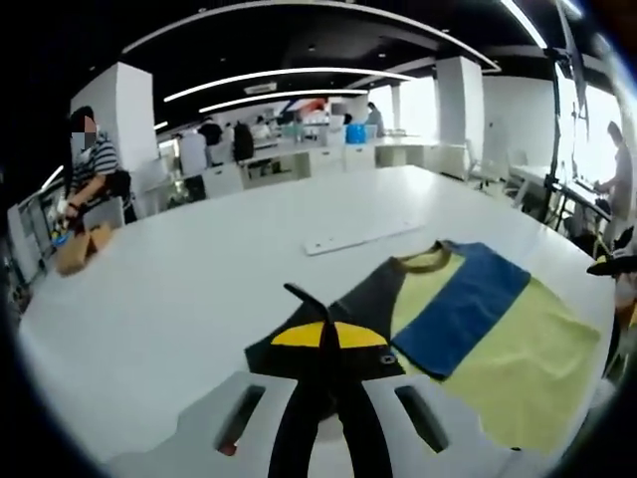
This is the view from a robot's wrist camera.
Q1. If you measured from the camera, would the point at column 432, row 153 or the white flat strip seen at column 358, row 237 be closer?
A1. The white flat strip seen at column 358, row 237

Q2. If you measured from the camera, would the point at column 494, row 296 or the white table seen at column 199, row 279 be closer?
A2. The point at column 494, row 296

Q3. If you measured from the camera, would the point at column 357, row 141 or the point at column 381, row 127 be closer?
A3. The point at column 357, row 141

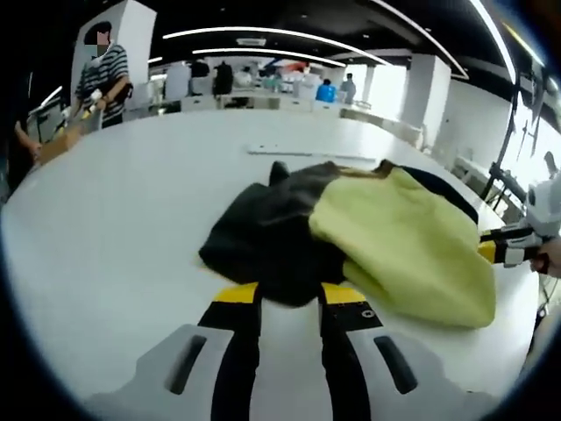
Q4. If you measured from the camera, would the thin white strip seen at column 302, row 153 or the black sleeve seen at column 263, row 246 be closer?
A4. The black sleeve

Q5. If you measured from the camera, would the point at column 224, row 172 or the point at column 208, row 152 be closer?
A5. The point at column 224, row 172

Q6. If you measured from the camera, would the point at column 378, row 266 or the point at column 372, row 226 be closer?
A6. The point at column 378, row 266

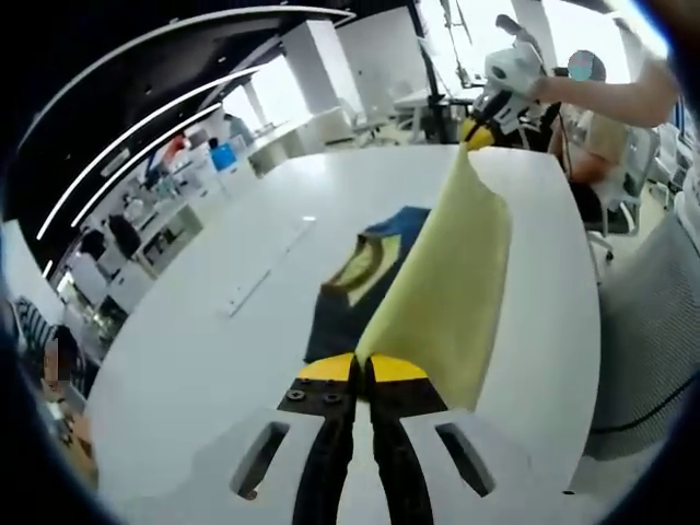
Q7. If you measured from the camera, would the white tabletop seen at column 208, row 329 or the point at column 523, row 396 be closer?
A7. The point at column 523, row 396

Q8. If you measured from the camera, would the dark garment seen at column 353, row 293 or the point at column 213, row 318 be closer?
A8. The dark garment seen at column 353, row 293

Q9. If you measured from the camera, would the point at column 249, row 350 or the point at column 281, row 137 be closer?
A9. The point at column 249, row 350

